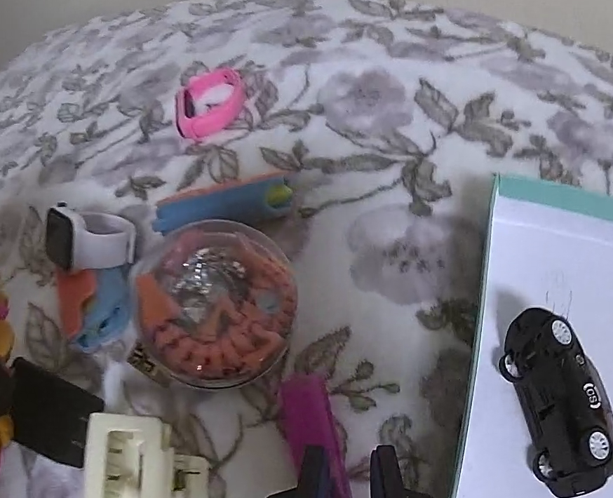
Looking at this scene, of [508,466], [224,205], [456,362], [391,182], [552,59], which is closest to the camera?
[508,466]

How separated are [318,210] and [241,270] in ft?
0.229

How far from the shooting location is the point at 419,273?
0.652ft

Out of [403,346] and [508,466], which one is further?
[403,346]

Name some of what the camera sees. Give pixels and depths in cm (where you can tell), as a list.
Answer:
- cream clip (130,475): 15.3 cm
- clear round case (214,306)
- black toy car (562,401): 12.6 cm

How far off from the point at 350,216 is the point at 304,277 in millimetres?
42

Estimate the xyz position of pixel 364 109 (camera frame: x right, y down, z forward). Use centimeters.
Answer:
(3.6, -9.4, 27.5)

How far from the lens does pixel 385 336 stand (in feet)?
0.605

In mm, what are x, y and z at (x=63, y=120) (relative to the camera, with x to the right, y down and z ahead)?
(-242, -140, 373)

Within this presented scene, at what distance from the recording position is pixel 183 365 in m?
0.157

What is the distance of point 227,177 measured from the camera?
0.851 ft

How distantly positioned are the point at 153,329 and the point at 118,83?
1.079 feet

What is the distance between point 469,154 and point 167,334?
189 mm

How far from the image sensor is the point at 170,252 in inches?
7.07

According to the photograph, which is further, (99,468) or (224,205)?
(224,205)

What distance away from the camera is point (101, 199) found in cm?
27.8

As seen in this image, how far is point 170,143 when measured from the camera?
0.298 m

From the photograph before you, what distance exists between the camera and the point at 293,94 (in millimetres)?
300
